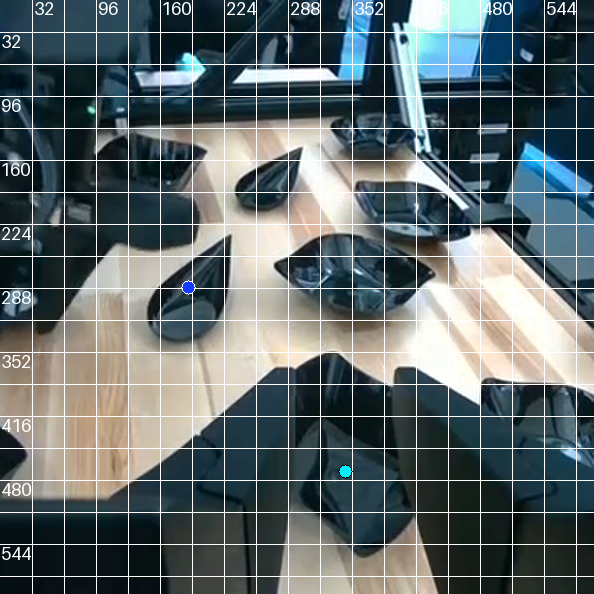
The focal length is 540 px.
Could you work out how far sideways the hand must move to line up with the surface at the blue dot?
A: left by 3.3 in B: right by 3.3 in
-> A: left by 3.3 in
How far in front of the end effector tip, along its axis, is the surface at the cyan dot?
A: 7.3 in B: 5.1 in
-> B: 5.1 in
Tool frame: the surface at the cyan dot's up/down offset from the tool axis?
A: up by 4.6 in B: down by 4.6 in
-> B: down by 4.6 in
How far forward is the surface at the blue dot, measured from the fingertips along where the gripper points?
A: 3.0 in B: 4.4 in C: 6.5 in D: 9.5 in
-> D: 9.5 in
